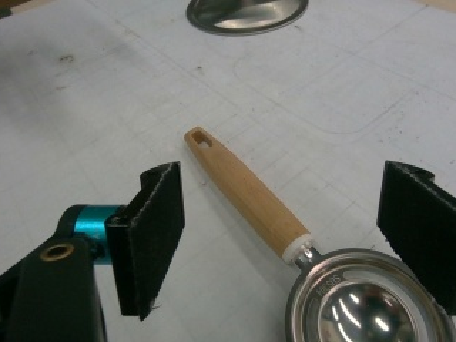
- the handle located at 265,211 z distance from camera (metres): 0.171
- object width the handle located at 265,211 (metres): 0.021
